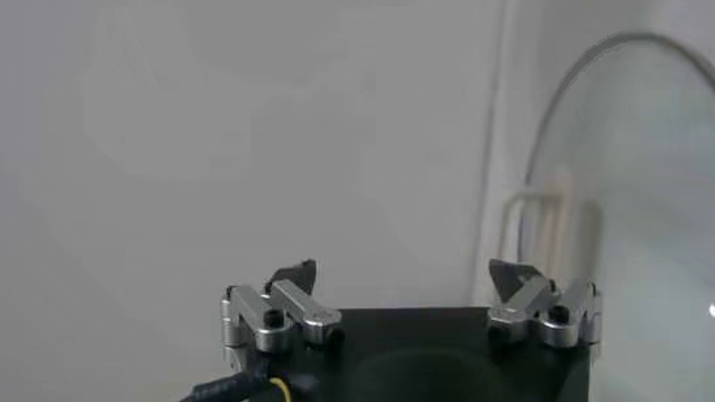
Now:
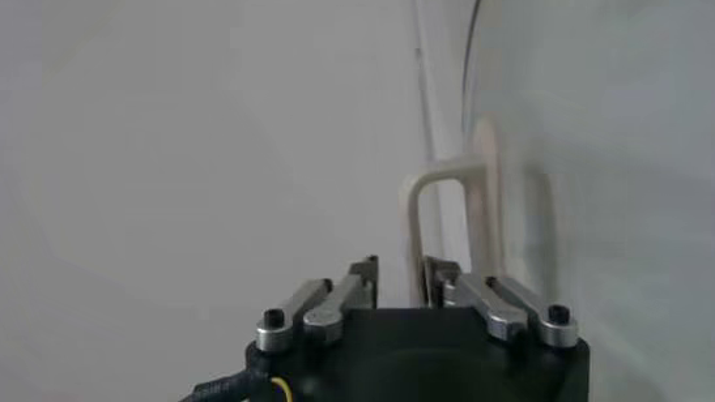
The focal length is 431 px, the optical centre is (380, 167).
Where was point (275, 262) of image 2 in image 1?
[332, 234]
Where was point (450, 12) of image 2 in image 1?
[539, 67]
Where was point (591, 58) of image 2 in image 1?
[653, 145]
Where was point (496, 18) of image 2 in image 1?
[585, 92]
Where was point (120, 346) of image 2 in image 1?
[189, 274]
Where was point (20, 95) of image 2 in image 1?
[160, 51]
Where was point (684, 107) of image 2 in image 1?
[703, 190]
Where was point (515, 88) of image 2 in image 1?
[590, 146]
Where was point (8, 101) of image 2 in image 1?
[150, 53]
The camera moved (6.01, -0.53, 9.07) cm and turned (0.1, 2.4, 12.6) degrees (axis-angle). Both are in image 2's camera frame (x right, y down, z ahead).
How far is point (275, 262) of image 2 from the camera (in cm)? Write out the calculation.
Same point in image 1: (332, 234)
Lens distortion: small
Without the rotation = (332, 234) rotated by (-0.1, -2.4, -12.6) degrees = (330, 246)
Shift in x = 330 - 275 = 55 px
Pixels from centre = 330 - 380 = -50 px
Depth = (focal length * move right - pixels from centre * move ahead) / shift = (431 * 6.01 - (-50) * 9.07) / 55 = (2590.31 - (-453.5)) / 55 = 3043.81 / 55 = 55.3 cm
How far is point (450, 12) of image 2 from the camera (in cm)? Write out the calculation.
Same point in image 1: (539, 67)
Lens distortion: small
Without the rotation = (539, 67) rotated by (-0.1, -2.4, -12.6) degrees = (494, 39)
Shift in x = 494 - 450 = 44 px
Pixels from centre = 494 - 380 = 114 px
Depth = (focal length * move right - pixels from centre * move ahead) / shift = (431 * 6.01 - 114 * 9.07) / 44 = (2590.31 - 1033.98) / 44 = 1556.33 / 44 = 35.4 cm
